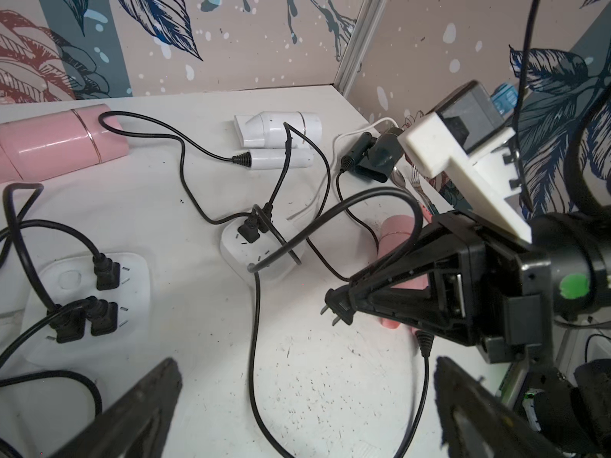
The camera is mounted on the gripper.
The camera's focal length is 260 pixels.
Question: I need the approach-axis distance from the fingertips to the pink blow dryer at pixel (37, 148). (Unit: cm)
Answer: approx. 23.8 centimetres

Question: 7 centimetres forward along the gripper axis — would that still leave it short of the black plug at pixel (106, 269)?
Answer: yes

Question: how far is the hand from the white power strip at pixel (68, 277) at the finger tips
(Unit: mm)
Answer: approx. 282 millimetres

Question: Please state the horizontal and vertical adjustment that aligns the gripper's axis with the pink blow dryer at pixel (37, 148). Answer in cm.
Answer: 30.7 centimetres to the left; 2.7 centimetres up

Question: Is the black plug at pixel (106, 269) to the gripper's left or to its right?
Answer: left

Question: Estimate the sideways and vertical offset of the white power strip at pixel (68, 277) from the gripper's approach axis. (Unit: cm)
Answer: 23.3 centimetres to the left; 7.1 centimetres down

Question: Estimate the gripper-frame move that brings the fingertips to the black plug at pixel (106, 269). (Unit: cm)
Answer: 19.0 centimetres to the left; 6.0 centimetres down; 13.9 centimetres forward

